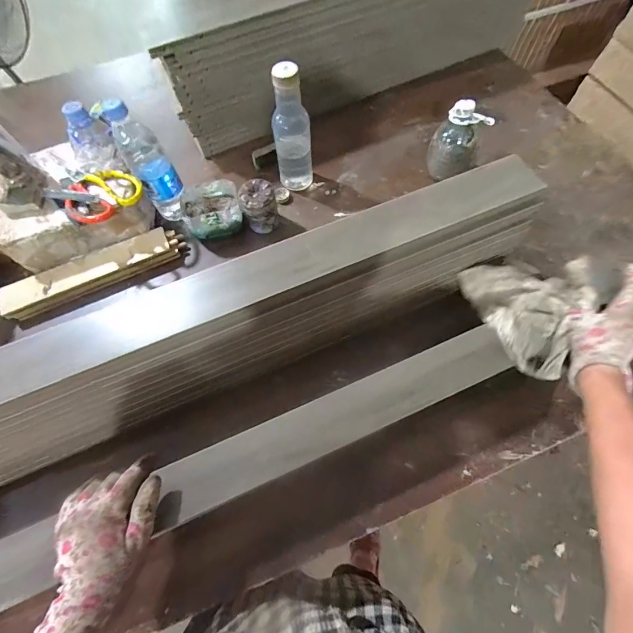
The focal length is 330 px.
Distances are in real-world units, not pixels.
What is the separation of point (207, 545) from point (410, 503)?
273 mm

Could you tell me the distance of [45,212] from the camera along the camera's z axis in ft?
1.756

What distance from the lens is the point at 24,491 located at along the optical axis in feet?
1.529

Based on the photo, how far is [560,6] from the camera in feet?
5.136

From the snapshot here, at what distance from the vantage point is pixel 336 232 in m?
0.398

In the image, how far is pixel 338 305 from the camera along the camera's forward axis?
0.427 m

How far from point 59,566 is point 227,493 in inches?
6.46

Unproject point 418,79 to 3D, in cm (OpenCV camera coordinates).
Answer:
(23.3, -54.0, 76.0)

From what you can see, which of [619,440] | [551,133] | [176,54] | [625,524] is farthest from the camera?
[551,133]

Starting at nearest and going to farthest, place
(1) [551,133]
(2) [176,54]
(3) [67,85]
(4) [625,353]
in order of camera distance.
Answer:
(4) [625,353] → (2) [176,54] → (1) [551,133] → (3) [67,85]

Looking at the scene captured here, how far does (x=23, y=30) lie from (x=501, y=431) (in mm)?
1722

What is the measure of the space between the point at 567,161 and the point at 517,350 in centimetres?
51.2

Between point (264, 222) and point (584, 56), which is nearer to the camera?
point (264, 222)

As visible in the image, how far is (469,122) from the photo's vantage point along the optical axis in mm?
566

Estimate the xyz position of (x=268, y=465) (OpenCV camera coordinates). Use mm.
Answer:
(-53, 166, 371)

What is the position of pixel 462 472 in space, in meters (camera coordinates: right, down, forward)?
(0.197, 0.210, 0.449)

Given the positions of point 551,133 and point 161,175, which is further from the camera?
point 551,133

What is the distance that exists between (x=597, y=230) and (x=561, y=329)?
35.2cm

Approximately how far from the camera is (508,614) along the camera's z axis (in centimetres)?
100.4

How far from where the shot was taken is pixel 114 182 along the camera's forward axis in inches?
22.04

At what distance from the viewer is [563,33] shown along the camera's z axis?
65.63 inches

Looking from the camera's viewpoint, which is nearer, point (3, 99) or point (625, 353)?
point (625, 353)

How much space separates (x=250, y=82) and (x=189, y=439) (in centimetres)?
65.9
